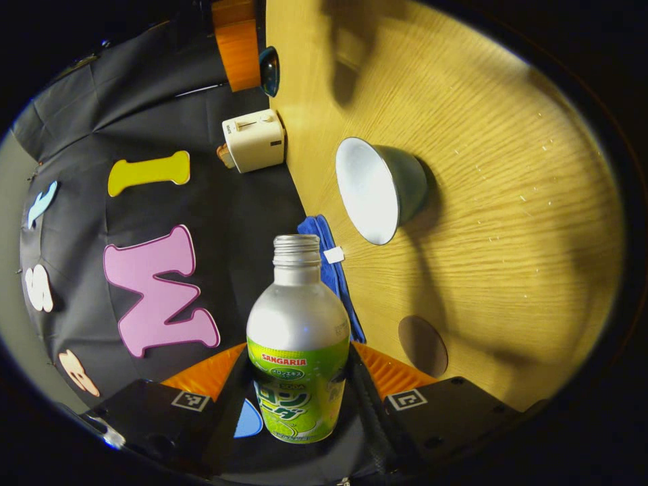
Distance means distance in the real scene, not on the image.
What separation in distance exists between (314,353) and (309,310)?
2.7 cm

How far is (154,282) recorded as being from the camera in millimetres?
426

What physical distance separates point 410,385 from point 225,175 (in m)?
0.706

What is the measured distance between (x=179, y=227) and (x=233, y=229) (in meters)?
0.155

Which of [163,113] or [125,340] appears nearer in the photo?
[125,340]

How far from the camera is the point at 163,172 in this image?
0.509 m

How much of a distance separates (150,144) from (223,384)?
0.822 m

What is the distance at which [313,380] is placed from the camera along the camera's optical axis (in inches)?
3.85

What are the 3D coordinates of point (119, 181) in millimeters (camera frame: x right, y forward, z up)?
(-652, 437, 240)

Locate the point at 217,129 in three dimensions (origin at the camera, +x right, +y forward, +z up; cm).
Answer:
(-32.7, 54.1, 41.7)

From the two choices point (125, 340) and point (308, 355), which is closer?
point (308, 355)

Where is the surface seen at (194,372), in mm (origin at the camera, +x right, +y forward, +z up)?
(-66, 80, -79)

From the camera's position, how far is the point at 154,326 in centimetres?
39.0

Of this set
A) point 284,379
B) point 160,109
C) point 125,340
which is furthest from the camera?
point 160,109

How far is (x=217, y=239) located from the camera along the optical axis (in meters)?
0.531

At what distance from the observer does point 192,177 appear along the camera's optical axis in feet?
1.809

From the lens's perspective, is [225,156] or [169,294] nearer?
[169,294]

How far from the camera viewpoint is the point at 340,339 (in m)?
0.107

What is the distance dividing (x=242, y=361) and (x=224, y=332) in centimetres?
44.1

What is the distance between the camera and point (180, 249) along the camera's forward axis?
18.82 inches

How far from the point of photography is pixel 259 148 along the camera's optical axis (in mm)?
537

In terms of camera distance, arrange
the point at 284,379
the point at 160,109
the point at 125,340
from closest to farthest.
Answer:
the point at 284,379
the point at 125,340
the point at 160,109
